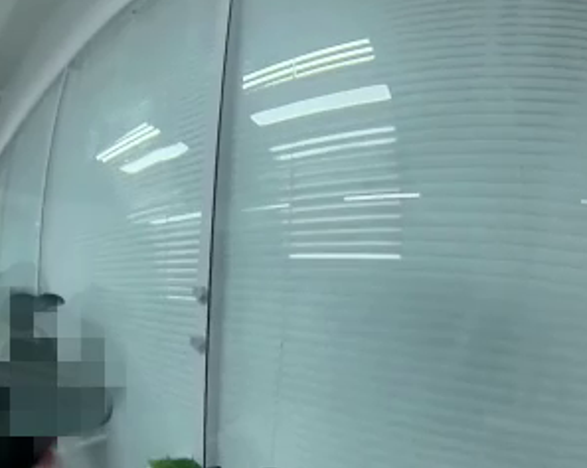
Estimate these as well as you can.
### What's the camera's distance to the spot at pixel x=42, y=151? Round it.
approximately 1.36 metres

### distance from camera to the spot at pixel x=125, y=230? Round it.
approximately 0.83 metres

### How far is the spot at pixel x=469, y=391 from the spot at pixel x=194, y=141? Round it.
approximately 0.78 metres

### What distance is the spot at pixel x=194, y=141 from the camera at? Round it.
approximately 0.75 metres

